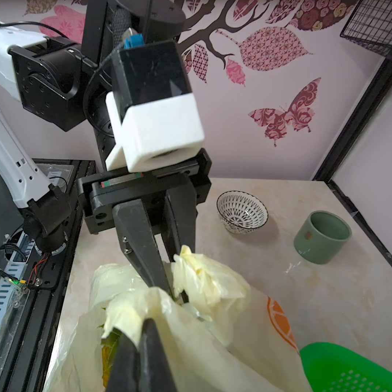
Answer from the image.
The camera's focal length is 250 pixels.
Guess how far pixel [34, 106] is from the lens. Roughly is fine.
Approx. 22 centimetres

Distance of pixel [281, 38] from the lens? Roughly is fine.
Approx. 62 centimetres

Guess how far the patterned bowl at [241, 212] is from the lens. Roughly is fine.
Approx. 66 centimetres

